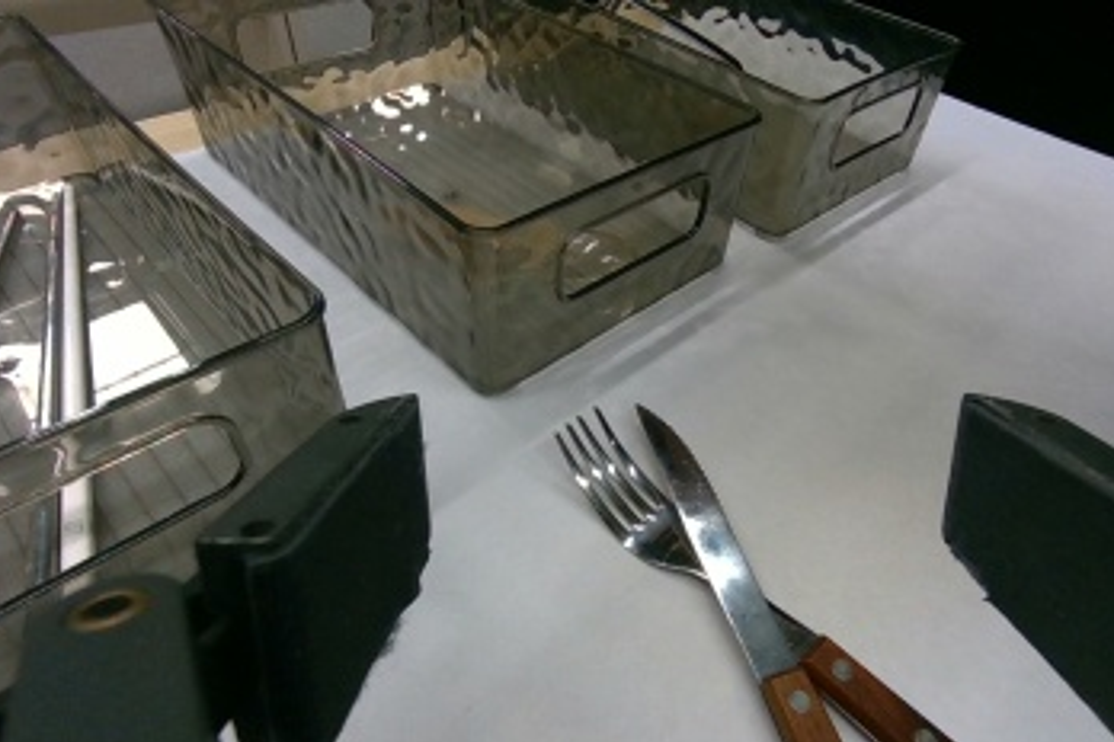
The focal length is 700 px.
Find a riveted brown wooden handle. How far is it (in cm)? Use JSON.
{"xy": [811, 734], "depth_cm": 18.2}
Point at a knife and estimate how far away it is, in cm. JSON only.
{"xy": [795, 660], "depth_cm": 20.0}
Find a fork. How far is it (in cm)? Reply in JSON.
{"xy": [632, 503], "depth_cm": 23.9}
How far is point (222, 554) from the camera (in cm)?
6.2
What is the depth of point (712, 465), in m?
0.257
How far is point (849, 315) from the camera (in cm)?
32.9
